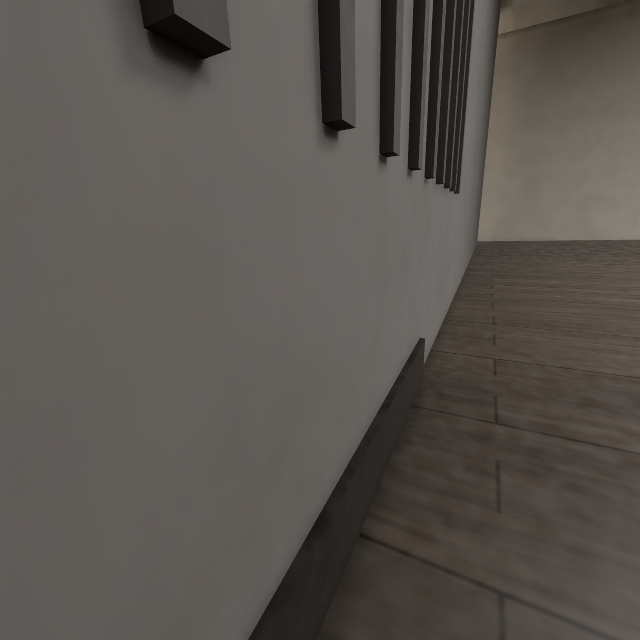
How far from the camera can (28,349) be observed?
118mm

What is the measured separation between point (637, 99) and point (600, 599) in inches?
255.56

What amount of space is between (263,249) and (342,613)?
0.449 metres

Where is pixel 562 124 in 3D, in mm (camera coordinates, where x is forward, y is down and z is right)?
(4746, -2889, 3583)

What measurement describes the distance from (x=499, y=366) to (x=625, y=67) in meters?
5.982

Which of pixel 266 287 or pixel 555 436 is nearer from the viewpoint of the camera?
pixel 266 287

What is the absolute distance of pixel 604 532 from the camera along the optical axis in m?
0.481

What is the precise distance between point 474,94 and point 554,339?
148.1 centimetres

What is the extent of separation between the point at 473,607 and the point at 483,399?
0.523 m

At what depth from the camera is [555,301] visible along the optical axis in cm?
171.2

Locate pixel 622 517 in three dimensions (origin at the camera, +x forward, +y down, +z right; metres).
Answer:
(0.503, 0.309, 0.474)

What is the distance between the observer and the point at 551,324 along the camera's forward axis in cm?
136.9

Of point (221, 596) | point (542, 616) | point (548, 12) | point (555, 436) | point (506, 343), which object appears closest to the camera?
point (221, 596)

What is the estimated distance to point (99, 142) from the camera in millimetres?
133

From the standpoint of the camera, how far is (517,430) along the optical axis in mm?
714

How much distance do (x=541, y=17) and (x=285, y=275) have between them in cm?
660.1

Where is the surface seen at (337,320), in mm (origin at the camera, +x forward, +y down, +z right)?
(375, 1, 20)

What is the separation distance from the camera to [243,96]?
204 millimetres

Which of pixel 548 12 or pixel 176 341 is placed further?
pixel 548 12

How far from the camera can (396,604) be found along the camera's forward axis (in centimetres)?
40.3

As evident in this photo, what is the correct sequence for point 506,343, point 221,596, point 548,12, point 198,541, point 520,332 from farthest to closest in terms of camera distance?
point 548,12 > point 520,332 > point 506,343 > point 221,596 > point 198,541

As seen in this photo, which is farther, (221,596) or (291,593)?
(291,593)

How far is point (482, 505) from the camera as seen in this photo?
53.5cm
